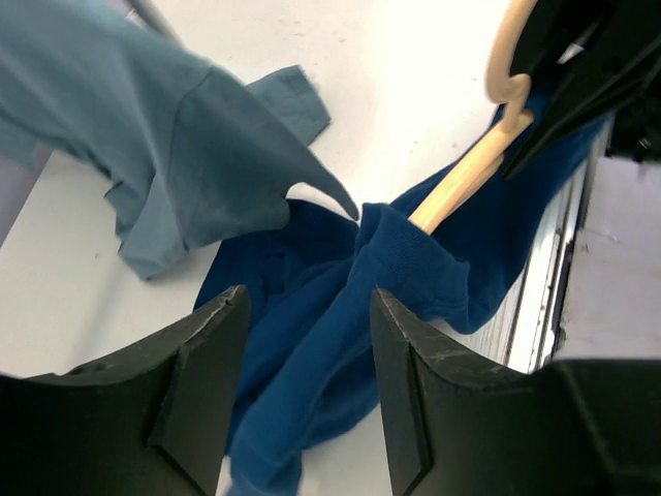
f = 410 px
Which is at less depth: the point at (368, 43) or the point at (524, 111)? The point at (524, 111).
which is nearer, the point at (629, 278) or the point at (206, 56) The point at (629, 278).
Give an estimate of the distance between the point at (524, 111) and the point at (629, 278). 32.4cm.
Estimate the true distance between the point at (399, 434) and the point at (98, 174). 64.0cm.
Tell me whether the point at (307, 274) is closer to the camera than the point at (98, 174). Yes.
